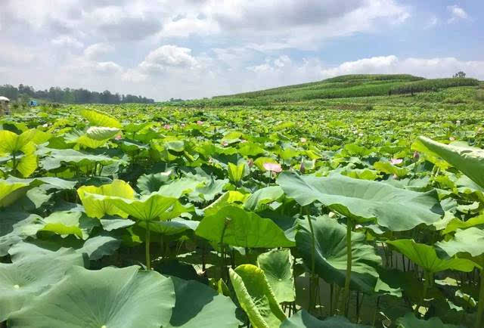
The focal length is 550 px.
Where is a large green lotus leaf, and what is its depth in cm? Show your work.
Location: (365, 199)
Edge pixels: (277, 183), (441, 215)
Size in the image = √((441 − 277)² + (215 − 183)²) = 167 px
Actual size ≈ 53.0 cm
Depth = focal length × actual size / size in the image = 550 × 53.0 / 167 = 174.6 cm
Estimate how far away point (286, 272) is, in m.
1.821
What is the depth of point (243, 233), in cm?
182.5
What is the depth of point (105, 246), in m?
1.867
